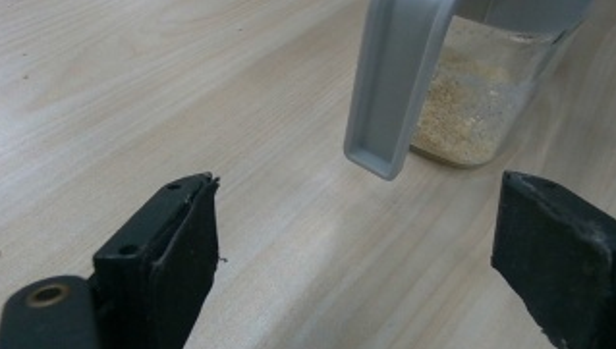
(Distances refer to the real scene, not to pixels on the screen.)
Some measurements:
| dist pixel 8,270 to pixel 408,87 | 14.9 centimeters |
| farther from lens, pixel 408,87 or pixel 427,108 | pixel 427,108 |
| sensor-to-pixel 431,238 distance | 16.0 centimeters |
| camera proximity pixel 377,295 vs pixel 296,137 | pixel 377,295 |
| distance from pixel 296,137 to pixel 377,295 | 8.0 centimeters |
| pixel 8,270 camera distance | 14.9 centimeters |
